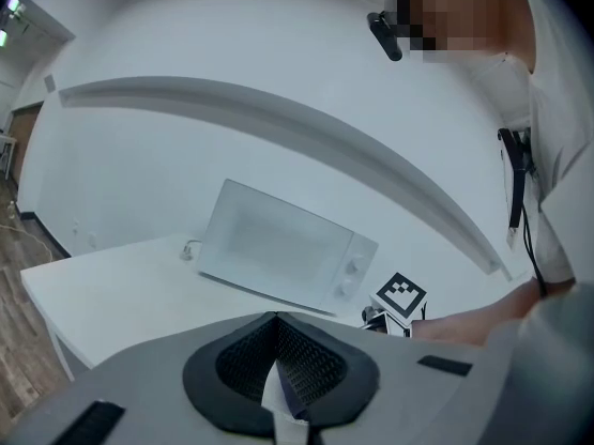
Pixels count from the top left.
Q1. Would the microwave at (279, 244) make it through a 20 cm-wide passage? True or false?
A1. false

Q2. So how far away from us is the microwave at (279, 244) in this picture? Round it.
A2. 16 in

